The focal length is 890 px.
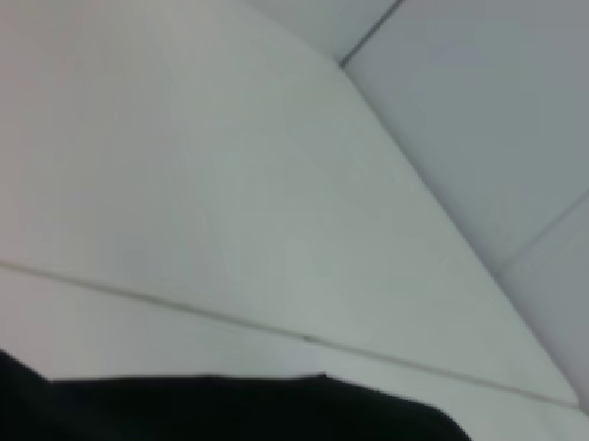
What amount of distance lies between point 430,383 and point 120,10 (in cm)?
38.2

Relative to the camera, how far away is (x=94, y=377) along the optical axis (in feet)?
1.238

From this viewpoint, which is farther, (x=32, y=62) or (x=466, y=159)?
(x=466, y=159)

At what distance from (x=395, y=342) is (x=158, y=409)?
29.6 cm

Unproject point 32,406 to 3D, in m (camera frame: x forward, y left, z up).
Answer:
(0.317, 0.092, -0.066)

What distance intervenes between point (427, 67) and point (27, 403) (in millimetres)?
895

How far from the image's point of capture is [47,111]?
518 millimetres

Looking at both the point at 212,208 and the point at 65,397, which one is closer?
the point at 65,397

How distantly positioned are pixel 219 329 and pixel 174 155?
0.544ft

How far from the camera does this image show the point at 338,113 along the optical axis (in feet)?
3.353

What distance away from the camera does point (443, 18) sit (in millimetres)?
1129

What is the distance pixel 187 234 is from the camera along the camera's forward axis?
1.753 ft

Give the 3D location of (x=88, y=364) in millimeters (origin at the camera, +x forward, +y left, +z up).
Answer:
(382, 88, -62)

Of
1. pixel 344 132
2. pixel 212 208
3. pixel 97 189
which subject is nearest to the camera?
pixel 97 189

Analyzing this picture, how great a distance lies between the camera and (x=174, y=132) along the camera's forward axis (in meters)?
0.634

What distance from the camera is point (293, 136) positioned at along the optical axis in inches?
32.67

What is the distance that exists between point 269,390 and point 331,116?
56.6 cm

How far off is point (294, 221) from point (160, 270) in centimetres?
21.4

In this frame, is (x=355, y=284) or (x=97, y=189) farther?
(x=355, y=284)

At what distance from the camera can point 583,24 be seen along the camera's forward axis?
100.5cm

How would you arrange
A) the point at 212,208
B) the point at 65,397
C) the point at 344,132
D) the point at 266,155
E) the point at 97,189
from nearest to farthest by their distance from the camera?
the point at 65,397 < the point at 97,189 < the point at 212,208 < the point at 266,155 < the point at 344,132

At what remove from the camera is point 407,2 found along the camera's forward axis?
1172mm

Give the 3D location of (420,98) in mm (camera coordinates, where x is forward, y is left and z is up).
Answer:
(1128, -159, 154)
